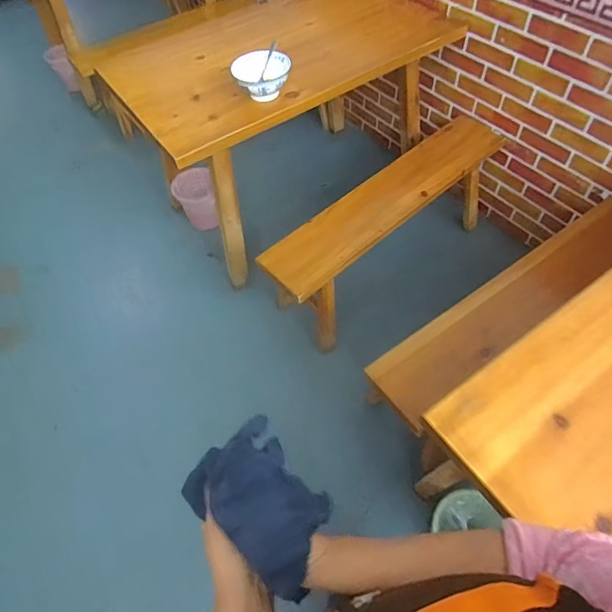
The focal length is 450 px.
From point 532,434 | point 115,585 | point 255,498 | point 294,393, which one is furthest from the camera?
point 294,393

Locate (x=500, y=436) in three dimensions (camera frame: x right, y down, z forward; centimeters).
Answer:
(33.7, 22.5, 78.6)

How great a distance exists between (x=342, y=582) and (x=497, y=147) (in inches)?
66.72

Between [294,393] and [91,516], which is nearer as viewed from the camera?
[91,516]

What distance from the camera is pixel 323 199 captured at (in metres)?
2.375

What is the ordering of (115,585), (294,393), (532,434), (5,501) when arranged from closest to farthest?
(532,434) → (115,585) → (5,501) → (294,393)

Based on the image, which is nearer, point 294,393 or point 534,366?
point 534,366

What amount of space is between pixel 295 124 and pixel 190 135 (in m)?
0.989

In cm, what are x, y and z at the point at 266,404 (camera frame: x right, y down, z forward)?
(-17.4, 43.4, 198.5)

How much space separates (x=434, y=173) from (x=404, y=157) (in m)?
0.127

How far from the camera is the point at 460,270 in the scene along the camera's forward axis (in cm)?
210.9

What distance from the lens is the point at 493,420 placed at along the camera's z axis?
2.624 feet

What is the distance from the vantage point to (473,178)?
68.55 inches

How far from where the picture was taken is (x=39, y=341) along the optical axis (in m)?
1.833

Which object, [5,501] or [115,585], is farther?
[5,501]

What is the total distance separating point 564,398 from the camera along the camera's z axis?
807 mm

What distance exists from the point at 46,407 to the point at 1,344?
0.324 meters

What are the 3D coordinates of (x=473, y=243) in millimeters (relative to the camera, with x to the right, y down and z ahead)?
(755, -284, 2014)

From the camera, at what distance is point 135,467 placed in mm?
1770

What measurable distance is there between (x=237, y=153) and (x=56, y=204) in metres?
1.038

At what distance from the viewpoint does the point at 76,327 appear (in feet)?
6.309

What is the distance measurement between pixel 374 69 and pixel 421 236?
0.769m

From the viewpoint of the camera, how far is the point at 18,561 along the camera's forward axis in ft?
4.662
